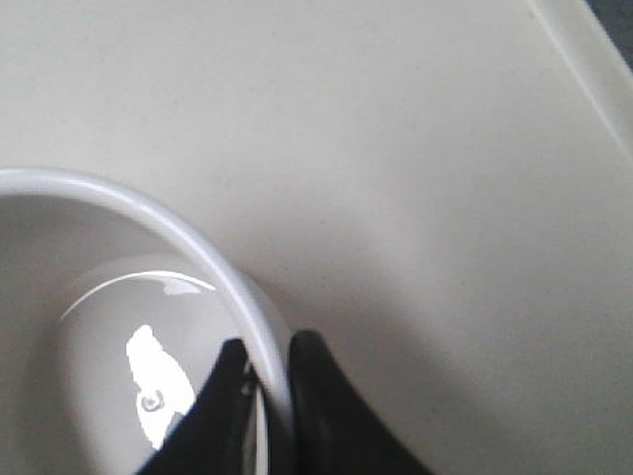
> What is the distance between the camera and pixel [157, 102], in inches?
8.3 inches
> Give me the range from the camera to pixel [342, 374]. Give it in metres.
0.100 metres
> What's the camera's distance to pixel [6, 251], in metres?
0.126 metres
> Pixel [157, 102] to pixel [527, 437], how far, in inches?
5.8 inches
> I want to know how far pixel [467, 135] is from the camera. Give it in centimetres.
20.7 centimetres
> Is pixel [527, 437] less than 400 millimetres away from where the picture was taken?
Yes
